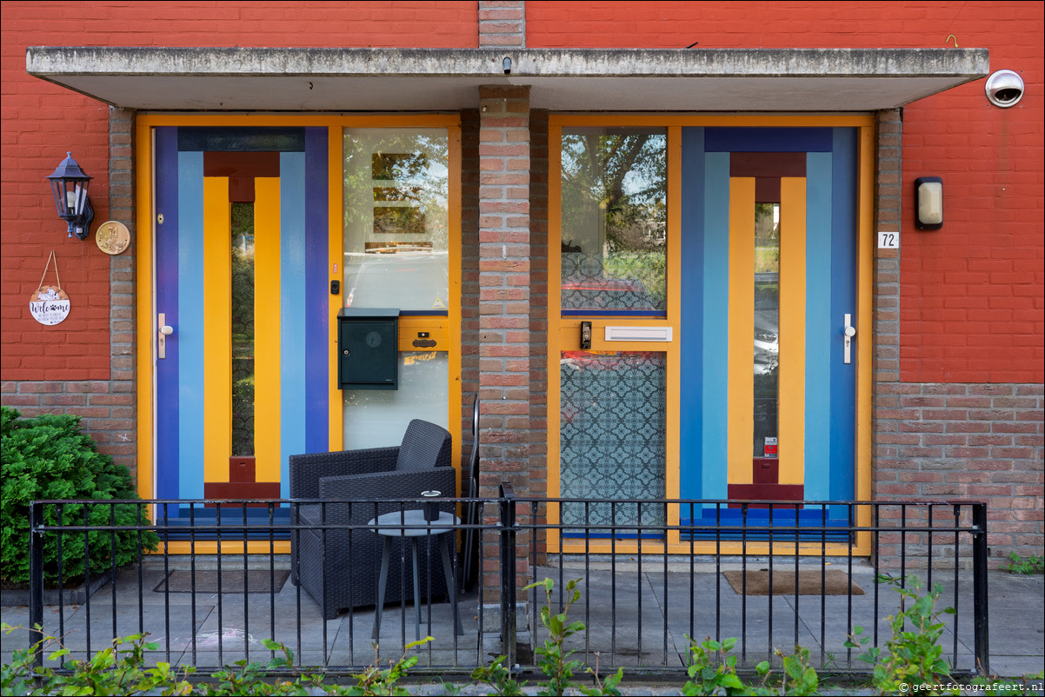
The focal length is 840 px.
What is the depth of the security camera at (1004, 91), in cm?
535.9
